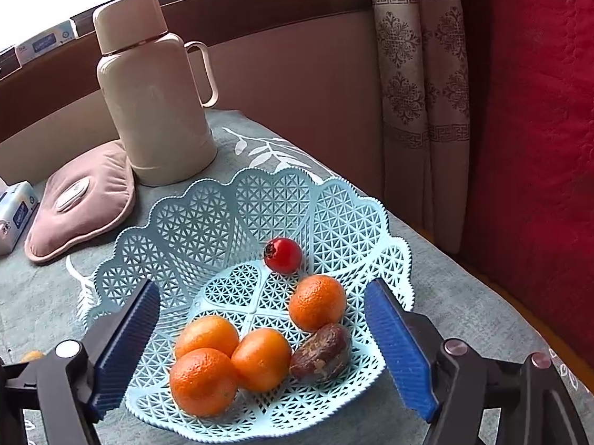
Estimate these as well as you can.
(1) Estimate the true distance between the red cherry tomato at x=281, y=254 and the light blue basket at x=202, y=240.
(A) 18 centimetres
(B) 8 centimetres
(C) 28 centimetres
(D) 12 centimetres
Solution: B
(2) Not the length, the width: how wide is the red cherry tomato?
(A) 5 centimetres
(B) 3 centimetres
(C) 8 centimetres
Solution: B
(3) camera to the red cherry tomato distance pls
(A) 11 centimetres
(B) 24 centimetres
Solution: B
